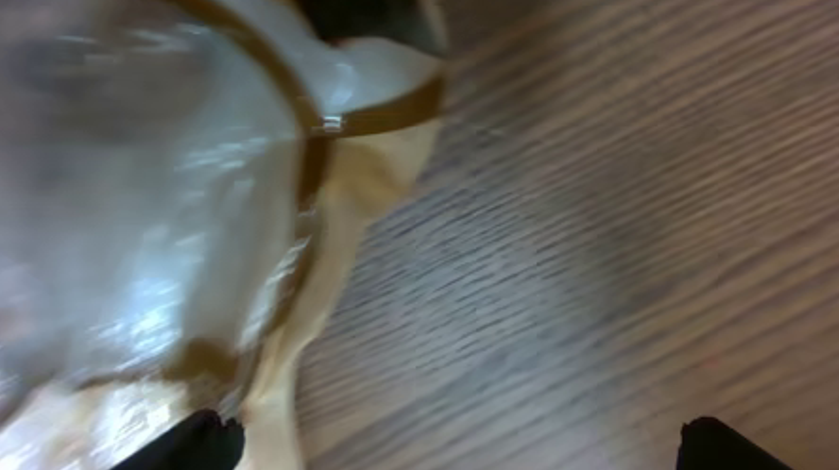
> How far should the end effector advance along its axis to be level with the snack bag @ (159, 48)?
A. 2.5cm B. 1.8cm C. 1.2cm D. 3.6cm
D
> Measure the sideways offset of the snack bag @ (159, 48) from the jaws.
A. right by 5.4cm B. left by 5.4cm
B
